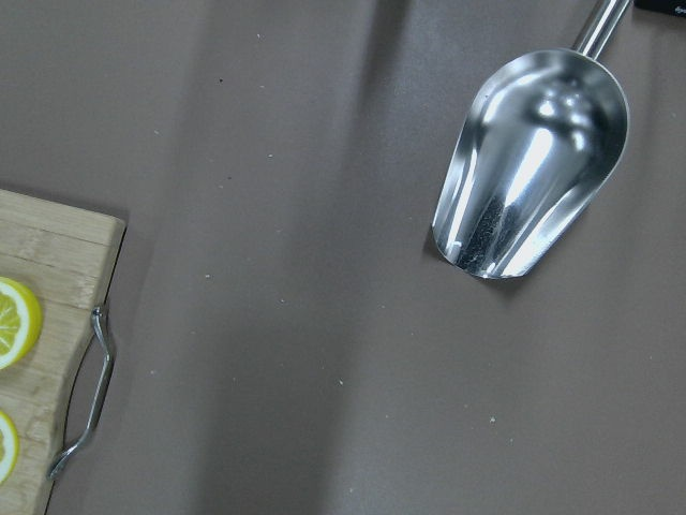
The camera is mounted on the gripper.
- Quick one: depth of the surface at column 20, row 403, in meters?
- 0.325 m or so.
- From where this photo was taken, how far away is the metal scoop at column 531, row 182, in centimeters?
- 31.4 cm.
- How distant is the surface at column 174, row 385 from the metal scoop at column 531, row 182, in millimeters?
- I get 272 mm.
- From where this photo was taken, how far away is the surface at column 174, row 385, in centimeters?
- Roughly 34.0 cm.
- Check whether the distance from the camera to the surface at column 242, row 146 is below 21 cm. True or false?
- false
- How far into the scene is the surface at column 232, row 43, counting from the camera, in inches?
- Depth: 14.4 in.
